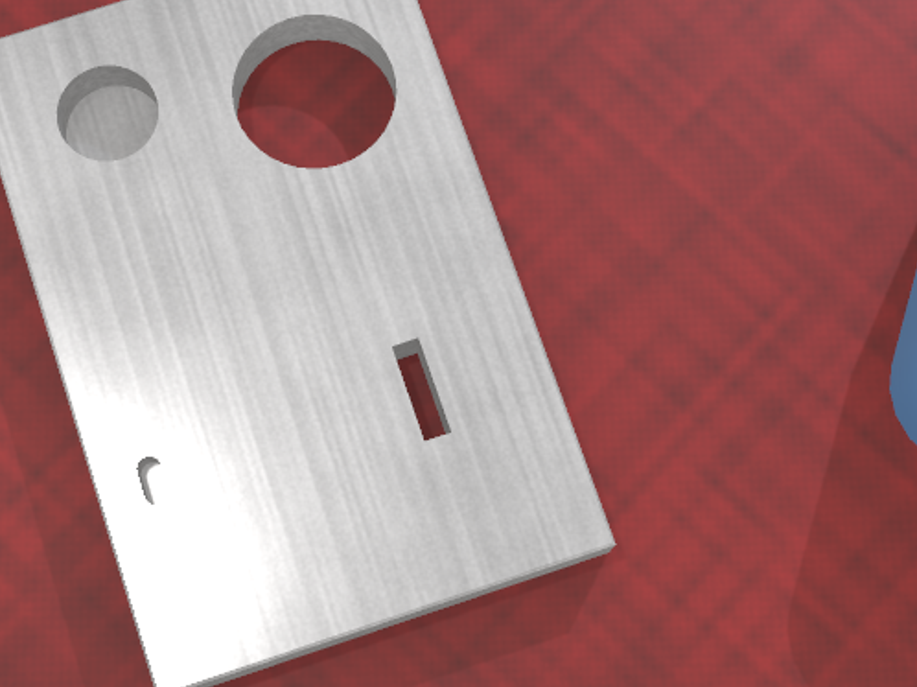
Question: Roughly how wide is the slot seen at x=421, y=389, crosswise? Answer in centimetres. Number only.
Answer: 0.5

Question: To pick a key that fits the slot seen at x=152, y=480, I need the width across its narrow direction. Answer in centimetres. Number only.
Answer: 0.4

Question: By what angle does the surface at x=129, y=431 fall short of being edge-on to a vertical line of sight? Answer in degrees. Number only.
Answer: 90

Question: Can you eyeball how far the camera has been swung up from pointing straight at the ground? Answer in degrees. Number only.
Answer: 14

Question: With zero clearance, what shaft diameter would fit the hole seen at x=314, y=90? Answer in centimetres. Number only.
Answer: 2.8

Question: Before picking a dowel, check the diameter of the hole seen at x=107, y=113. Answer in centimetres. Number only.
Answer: 1.7

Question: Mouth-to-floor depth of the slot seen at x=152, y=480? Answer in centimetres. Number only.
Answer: 0.5

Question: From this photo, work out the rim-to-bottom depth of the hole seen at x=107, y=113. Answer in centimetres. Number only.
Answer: 0.9

